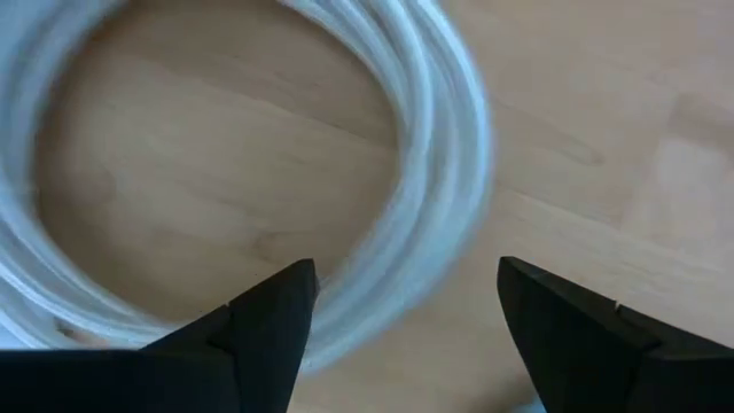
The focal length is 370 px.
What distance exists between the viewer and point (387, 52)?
3.98 inches

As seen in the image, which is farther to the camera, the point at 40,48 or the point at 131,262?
the point at 131,262

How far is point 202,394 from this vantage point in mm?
50

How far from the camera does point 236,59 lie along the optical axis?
0.108 m

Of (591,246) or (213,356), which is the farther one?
(591,246)

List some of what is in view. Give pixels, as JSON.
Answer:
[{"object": "ring", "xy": [395, 258]}]

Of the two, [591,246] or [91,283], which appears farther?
[591,246]

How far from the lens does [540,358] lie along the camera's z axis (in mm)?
85

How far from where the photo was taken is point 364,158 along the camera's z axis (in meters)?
0.116

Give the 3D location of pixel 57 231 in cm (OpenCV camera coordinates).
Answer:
(-9.7, 0.7, 11.5)

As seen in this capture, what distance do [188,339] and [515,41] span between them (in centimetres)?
11.4

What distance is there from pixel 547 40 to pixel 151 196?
0.426 feet

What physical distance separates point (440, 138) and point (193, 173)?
76mm

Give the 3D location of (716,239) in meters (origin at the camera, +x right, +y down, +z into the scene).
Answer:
(0.119, 0.010, 0.126)

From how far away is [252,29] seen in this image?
0.107 metres

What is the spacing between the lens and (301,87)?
0.111 m

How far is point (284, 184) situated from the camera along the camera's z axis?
11.6cm

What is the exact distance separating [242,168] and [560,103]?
100mm
